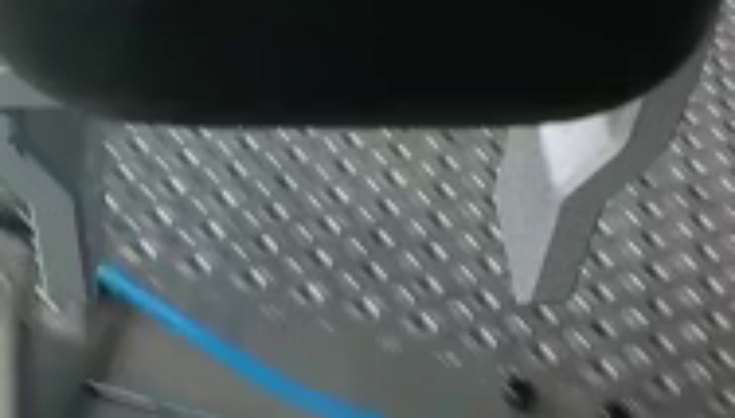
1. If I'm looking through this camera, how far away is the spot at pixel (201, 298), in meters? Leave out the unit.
0.396
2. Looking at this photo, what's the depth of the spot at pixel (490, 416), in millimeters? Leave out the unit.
381
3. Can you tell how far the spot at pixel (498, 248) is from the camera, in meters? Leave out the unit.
0.451
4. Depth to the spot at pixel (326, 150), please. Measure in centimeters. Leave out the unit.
48.2
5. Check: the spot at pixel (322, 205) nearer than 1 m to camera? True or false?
true
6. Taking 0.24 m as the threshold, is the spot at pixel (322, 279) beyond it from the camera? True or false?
true
